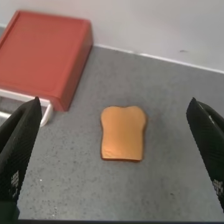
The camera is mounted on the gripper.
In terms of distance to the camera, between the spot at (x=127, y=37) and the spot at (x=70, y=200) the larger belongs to the spot at (x=127, y=37).
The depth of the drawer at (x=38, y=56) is 43.7 centimetres.
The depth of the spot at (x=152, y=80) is 49.1 centimetres.
